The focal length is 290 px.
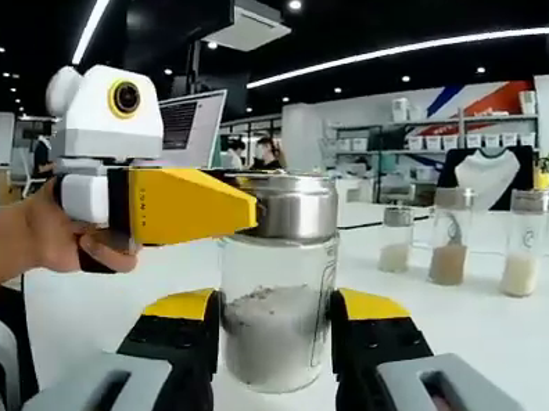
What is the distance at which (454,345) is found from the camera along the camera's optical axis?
0.189 metres

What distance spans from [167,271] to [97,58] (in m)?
5.396

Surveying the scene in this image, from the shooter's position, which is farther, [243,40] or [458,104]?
[458,104]

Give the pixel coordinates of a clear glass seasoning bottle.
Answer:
[276, 320]

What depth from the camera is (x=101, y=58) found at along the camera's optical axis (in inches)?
159.62

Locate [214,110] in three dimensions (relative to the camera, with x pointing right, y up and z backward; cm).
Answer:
(-16.7, 26.0, -76.3)

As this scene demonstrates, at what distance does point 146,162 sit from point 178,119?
718 millimetres

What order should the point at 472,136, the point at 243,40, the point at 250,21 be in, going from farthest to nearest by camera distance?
the point at 472,136, the point at 243,40, the point at 250,21

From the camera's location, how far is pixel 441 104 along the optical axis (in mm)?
4496

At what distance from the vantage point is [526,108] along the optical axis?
315.8 cm

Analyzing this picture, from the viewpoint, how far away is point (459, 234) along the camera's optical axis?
0.983ft

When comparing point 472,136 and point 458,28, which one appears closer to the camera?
point 458,28

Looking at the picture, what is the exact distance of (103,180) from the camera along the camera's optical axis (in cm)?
10.4

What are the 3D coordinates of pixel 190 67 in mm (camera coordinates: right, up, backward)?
(-276, 441, -844)

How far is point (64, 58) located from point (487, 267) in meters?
5.860

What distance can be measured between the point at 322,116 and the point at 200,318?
596.3 cm

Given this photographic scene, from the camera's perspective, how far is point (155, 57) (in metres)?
0.781

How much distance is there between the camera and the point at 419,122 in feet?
15.202
